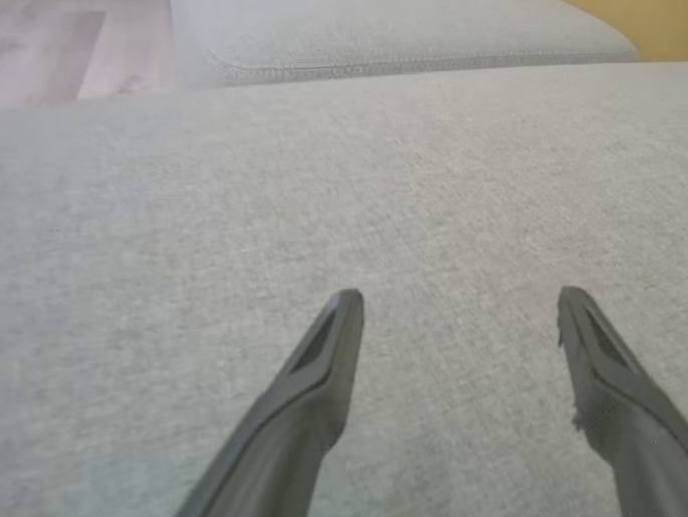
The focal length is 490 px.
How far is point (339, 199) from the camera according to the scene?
7.46 inches

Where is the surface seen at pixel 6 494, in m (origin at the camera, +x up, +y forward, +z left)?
(-0.048, 0.113, 0.068)

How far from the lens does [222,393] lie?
0.417ft

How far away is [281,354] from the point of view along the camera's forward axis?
0.13m

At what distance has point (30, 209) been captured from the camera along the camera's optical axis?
19.7 cm

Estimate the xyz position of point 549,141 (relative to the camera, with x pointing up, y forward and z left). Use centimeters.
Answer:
(5.7, 22.3, -9.8)

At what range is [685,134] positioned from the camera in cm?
23.2

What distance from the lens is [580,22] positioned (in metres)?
0.60

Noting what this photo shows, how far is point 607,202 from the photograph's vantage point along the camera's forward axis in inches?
7.09

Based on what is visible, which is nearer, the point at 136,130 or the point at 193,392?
the point at 193,392

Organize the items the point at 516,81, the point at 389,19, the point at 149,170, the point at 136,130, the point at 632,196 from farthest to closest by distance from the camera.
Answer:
the point at 389,19, the point at 516,81, the point at 136,130, the point at 149,170, the point at 632,196

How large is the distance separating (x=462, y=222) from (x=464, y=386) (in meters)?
0.07

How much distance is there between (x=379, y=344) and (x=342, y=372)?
0.05 meters

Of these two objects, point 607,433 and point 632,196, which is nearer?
point 607,433

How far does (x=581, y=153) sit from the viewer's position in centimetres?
21.4

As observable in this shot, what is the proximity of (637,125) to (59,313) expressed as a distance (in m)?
0.26

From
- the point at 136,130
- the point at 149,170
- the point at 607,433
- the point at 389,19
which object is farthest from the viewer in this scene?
the point at 389,19

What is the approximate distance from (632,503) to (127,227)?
0.556 ft

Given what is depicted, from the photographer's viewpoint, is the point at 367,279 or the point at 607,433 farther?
the point at 367,279

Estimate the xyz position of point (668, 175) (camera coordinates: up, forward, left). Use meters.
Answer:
(0.038, 0.196, -0.144)

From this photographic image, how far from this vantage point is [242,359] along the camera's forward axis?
13.4 cm

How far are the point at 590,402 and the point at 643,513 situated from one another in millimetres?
20

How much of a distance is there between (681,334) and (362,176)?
130mm
